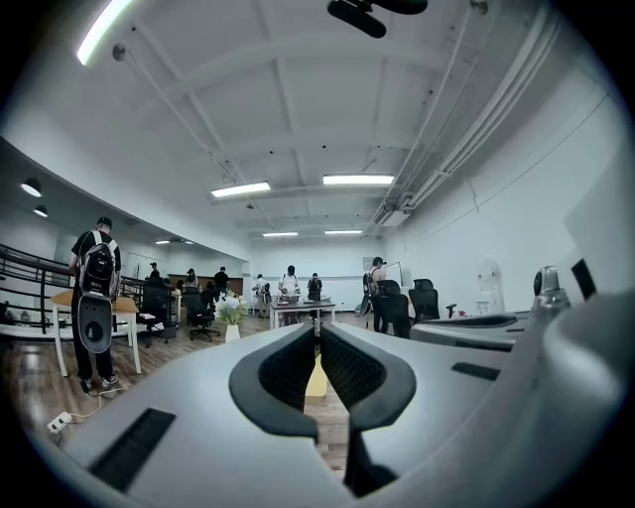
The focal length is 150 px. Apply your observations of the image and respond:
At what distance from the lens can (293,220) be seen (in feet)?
17.29

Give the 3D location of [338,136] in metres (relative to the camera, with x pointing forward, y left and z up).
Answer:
(2.375, -0.423, 2.144)

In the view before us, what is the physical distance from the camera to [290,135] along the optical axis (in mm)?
2349

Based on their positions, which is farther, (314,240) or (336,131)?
(314,240)

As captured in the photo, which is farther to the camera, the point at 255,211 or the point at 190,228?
the point at 255,211

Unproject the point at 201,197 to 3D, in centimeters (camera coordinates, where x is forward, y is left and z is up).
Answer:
(344.9, 316.5, 149.0)

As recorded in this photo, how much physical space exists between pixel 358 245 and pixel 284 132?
4.93 m

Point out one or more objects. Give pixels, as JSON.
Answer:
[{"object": "yellow table", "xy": [315, 377]}]

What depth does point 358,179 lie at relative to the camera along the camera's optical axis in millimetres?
2327

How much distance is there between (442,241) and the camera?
277.6cm

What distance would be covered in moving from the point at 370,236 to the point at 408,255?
2176mm

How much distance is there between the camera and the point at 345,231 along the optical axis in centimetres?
493.0

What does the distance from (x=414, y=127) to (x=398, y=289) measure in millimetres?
2825

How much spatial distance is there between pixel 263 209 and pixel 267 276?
9.616ft

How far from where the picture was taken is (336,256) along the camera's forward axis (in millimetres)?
6144

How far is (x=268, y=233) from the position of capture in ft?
16.57

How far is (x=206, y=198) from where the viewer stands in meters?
3.66

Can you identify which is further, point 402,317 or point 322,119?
point 322,119
